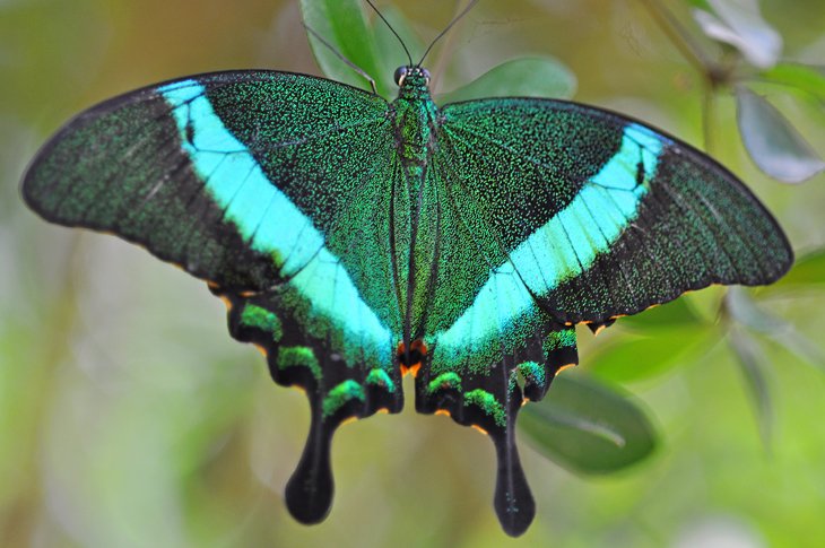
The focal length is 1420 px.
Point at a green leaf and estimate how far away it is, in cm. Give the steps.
Position in the image: (588, 427)
Endpoints: (522, 411), (654, 443)
Size in pixels = √((654 - 522)² + (443 - 411)²) = 136 px
Physical size ≈ 1.7 cm
Distance = focal length × physical size / size in pixels = 1420 × 1.7 / 136 = 17.8 cm
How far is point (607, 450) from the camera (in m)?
0.182
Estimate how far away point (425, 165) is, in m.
0.170
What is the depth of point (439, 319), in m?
0.168
